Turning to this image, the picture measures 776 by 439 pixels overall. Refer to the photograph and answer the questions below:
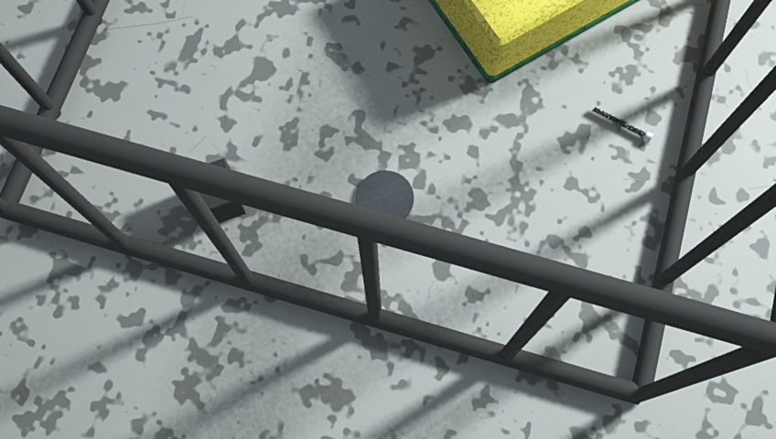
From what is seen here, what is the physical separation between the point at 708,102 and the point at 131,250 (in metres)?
0.244

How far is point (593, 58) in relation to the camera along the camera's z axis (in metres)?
0.371

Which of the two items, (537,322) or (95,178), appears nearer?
(537,322)

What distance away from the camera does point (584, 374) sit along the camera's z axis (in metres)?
0.321

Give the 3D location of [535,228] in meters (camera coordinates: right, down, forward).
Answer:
(0.060, 0.004, 0.348)

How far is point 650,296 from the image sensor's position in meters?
0.203

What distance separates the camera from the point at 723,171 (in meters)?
0.355

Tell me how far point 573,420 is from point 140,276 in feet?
0.589

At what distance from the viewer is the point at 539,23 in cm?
33.7

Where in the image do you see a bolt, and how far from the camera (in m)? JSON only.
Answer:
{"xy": [620, 123], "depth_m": 0.358}

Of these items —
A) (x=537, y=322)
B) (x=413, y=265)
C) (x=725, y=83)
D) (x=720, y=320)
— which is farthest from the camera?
(x=725, y=83)

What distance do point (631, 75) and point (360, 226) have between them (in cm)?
20.5

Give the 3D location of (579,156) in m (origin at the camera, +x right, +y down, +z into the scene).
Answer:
(0.080, -0.026, 0.357)

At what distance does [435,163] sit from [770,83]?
13.6 cm

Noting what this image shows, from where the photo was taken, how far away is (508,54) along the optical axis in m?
0.346

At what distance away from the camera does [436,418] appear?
32.5 centimetres

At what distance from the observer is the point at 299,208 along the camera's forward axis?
0.691ft

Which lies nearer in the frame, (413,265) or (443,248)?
(443,248)
